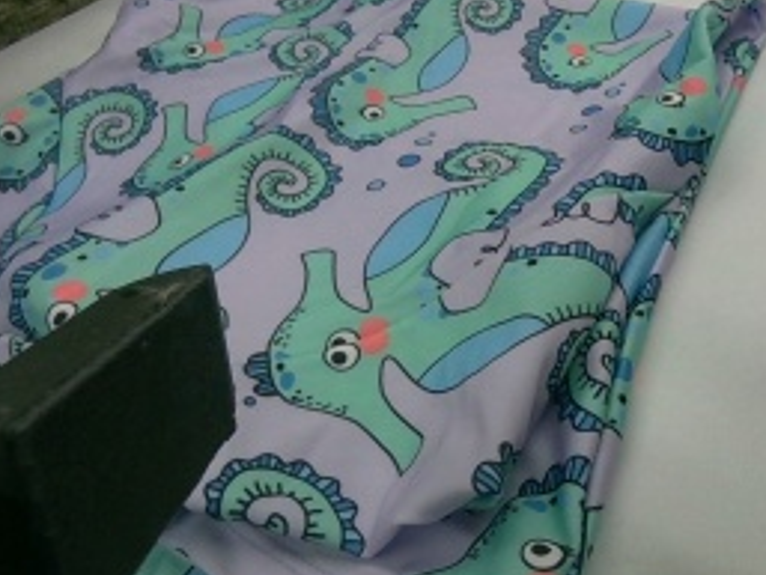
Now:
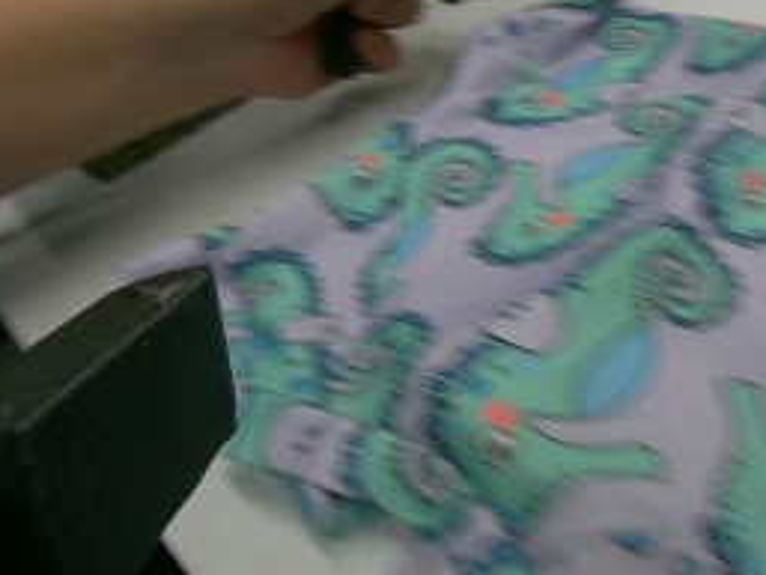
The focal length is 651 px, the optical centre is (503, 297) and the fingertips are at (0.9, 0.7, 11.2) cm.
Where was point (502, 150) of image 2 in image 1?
[157, 96]
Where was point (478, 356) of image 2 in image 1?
[68, 251]
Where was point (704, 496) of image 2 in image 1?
[268, 339]
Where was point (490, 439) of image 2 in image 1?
[59, 312]
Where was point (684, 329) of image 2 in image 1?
[281, 216]
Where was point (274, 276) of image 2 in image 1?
out of view
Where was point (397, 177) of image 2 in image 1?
[50, 131]
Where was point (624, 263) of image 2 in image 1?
[236, 168]
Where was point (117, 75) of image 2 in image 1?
out of view
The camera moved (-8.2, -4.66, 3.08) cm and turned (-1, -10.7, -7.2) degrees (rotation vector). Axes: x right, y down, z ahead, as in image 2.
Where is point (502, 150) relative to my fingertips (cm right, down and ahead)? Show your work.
In image 1: (157, 96)
Lens distortion: small
With the camera's turn undone = (157, 96) rotated by (1, 10.7, 7.2) degrees = (324, 67)
Disparity in x = 324 − 502 = -178 px
Pixels from centre = 324 − 503 = -179 px
Depth = (focal length × move right − pixels from centre × move ahead) / disparity = (651 × (-8.2) − (-179) × 3.08) / (-178) = (-5338.2 − (-551.32)) / (-178) = -4786.88 / (-178) = 26.9 cm
Right of the camera = (x − centre x) × depth / focal length = (502 − 503) × 26.9 / 651 = 0.0 cm
Down from the camera = (y − centre y) × depth / focal length = (150 − 297) × 26.9 / 651 = -6.1 cm
Offset = (right, down, depth) − fingertips = (0.0, -6.1, 26.9) − (0.9, 0.7, 11.2) = (-0.9, -6.8, 15.7) cm
Would closing now pinch that exact spot? no
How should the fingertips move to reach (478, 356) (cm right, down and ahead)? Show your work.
In image 1: (68, 251)
Lens distortion: small
With the camera's turn undone = (68, 251) rotated by (1, 10.7, 7.2) degrees = (234, 203)
Disparity in x = 234 − 478 = -244 px
Pixels from centre = 234 − 503 = -269 px
Depth = (focal length × move right − pixels from centre × move ahead) / disparity = (651 × (-8.2) − (-269) × 3.08) / (-244) = (-5338.2 − (-828.52)) / (-244) = -4509.68 / (-244) = 18.5 cm
Right of the camera = (x − centre x) × depth / focal length = (478 − 503) × 18.5 / 651 = -0.7 cm
Down from the camera = (y − centre y) × depth / focal length = (356 − 297) × 18.5 / 651 = 1.7 cm
Offset = (right, down, depth) − fingertips = (-0.7, 1.7, 18.5) − (0.9, 0.7, 11.2) = (-1.6, 1.0, 7.3) cm
Would closing now pinch that exact spot? no
